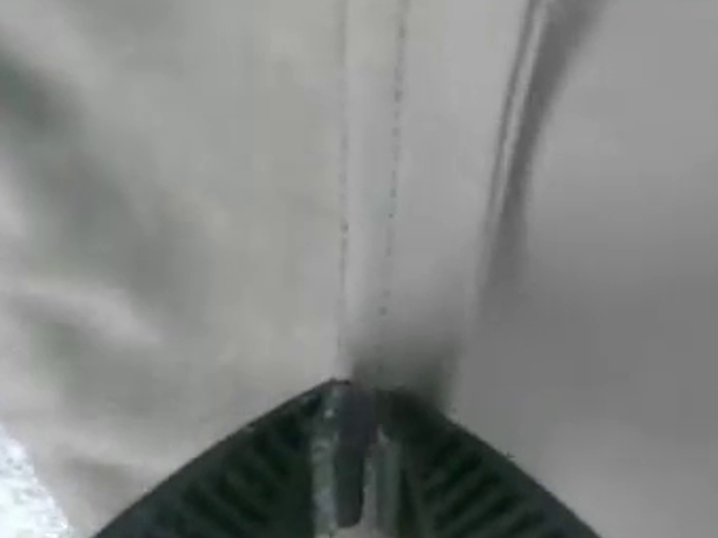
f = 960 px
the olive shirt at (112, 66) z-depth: 0.125 m
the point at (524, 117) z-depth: 0.120 m
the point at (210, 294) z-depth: 0.141 m
